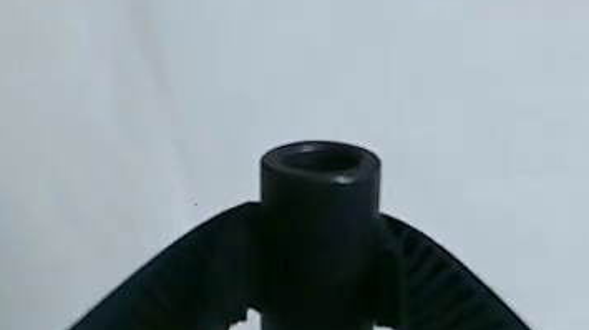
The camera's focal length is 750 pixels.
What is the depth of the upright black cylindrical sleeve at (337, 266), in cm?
12.7
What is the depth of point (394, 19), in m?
0.321
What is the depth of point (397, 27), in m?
0.320
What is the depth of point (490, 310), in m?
0.107
